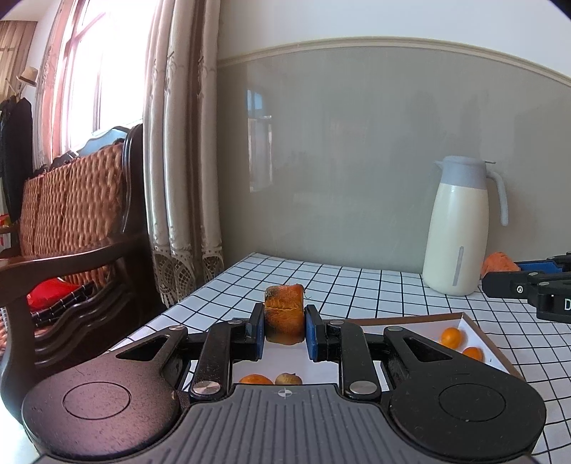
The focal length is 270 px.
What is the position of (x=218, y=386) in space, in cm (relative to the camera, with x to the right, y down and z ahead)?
(-1.8, 3.6, 6.2)

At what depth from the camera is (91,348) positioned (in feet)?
1.766

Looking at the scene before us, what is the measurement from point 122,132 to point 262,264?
2.151 ft

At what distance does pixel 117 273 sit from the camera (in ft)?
2.246

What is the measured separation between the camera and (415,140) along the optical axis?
51.7cm

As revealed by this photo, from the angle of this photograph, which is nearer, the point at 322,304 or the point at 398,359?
the point at 398,359

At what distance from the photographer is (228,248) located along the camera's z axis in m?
0.771

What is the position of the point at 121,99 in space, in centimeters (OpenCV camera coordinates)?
(-76.8, -69.2, 93.2)

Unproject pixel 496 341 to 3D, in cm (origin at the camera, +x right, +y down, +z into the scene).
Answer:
(33.7, 15.0, 30.6)

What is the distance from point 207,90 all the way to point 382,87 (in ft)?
1.406

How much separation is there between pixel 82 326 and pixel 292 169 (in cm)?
69.9

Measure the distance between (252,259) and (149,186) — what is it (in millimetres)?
336

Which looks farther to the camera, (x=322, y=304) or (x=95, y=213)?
(x=95, y=213)

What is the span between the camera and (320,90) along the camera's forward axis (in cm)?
56.4

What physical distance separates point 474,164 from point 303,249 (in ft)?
1.496

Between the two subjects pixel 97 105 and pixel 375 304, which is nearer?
pixel 375 304

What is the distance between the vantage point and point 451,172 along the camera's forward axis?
0.426 meters

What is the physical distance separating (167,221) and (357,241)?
0.480 m

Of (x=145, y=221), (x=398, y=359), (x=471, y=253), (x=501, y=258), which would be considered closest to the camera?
(x=398, y=359)

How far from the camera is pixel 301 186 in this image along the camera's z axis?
0.647 meters

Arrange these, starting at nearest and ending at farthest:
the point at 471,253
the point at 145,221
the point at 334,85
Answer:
the point at 471,253 → the point at 334,85 → the point at 145,221

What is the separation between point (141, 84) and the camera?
617mm

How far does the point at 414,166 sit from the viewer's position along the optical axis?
53.5 centimetres
